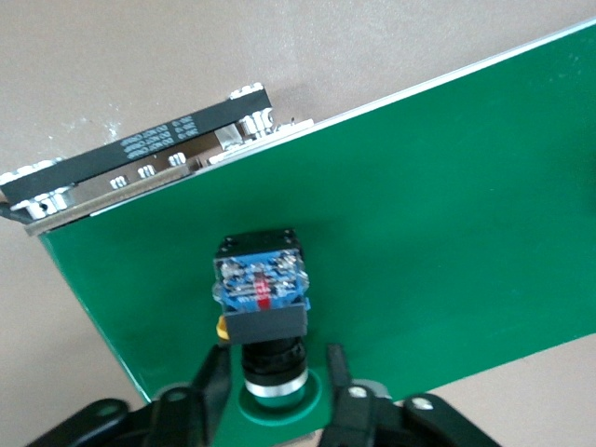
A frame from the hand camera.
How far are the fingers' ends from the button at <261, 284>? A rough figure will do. ~47 millimeters
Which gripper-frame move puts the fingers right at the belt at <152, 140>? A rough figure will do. 58 millimeters left, 102 millimeters up and 10 millimeters forward
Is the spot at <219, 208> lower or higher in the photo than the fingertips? higher
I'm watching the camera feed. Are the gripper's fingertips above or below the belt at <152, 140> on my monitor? below
